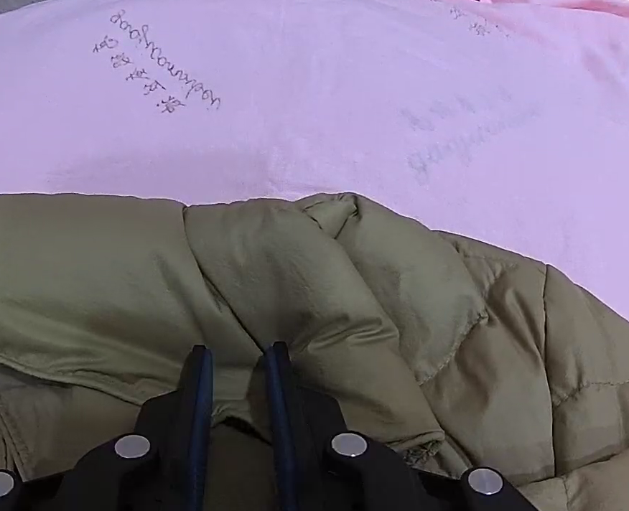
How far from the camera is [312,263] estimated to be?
114 mm

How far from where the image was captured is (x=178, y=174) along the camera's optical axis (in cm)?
16.4

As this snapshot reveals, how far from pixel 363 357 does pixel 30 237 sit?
9.9 cm

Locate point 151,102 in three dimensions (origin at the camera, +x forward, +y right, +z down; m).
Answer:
(0.187, -0.074, -0.071)

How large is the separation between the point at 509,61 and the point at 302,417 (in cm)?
24.1

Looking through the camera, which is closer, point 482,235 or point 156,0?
point 482,235

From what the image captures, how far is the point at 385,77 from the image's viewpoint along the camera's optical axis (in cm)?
20.2

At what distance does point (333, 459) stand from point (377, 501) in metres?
0.01

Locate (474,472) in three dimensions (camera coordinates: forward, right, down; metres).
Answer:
(0.070, 0.030, 0.039)

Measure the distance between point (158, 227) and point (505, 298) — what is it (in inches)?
3.90

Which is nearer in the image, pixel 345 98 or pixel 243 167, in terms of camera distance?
pixel 243 167

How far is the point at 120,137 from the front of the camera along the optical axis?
0.574ft

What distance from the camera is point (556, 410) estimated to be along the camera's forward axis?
0.318ft

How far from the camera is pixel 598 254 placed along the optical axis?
6.06 inches

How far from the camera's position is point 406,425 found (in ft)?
0.31

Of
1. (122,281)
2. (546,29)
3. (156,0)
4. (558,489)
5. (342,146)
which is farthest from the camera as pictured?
(546,29)

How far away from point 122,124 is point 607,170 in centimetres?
23.5

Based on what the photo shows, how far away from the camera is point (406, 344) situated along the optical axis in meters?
0.11

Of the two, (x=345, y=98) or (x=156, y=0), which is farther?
(x=156, y=0)

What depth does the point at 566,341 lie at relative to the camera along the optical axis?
0.11 metres

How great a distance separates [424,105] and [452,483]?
165 mm

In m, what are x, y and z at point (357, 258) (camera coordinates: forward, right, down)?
(0.120, 0.012, 0.001)

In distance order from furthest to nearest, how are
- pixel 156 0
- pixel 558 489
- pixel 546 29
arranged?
pixel 546 29 > pixel 156 0 > pixel 558 489
